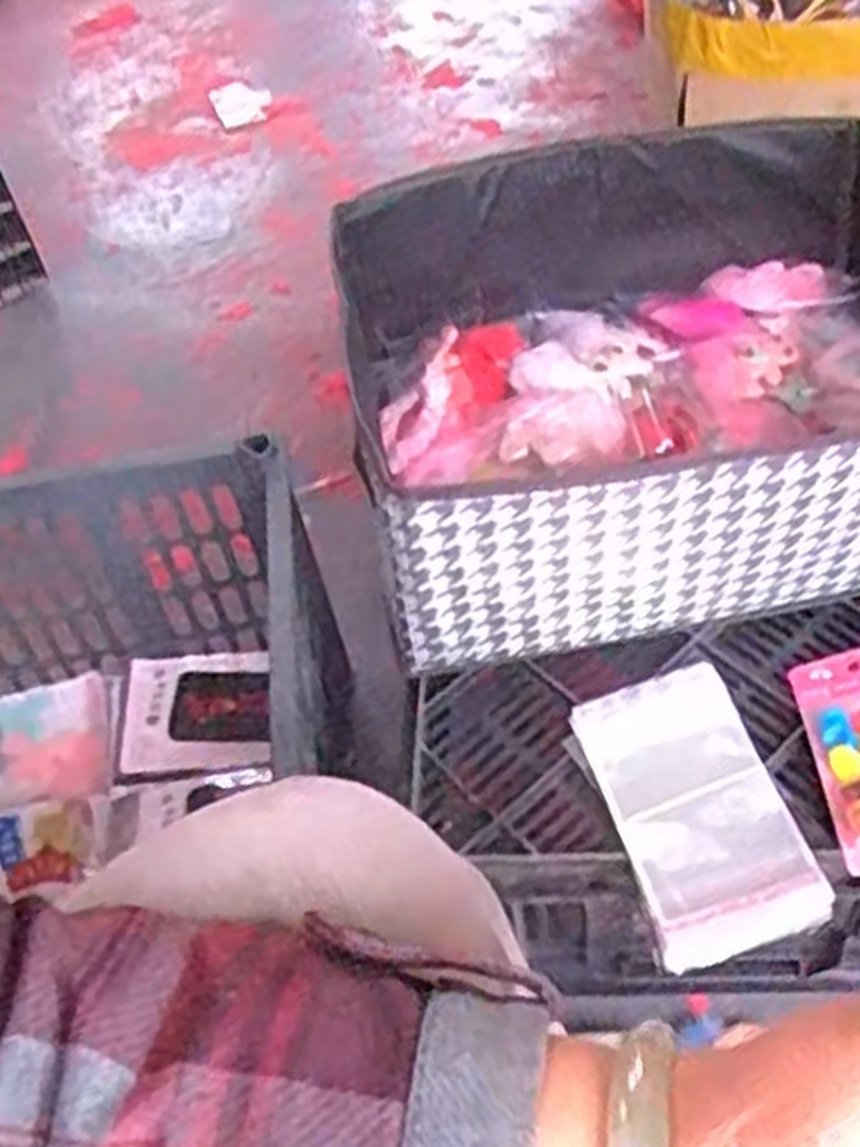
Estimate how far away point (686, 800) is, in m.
0.666
